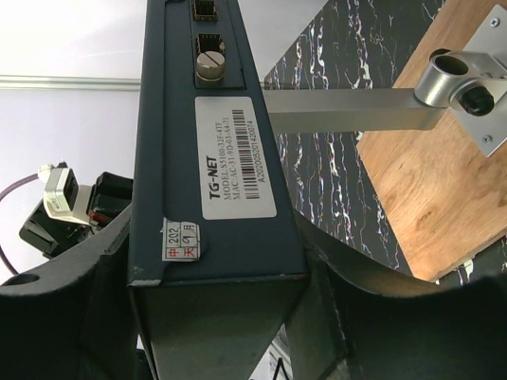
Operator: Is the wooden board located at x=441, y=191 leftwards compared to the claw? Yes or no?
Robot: No
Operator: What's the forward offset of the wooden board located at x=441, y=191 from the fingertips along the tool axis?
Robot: Approximately 5.8 inches
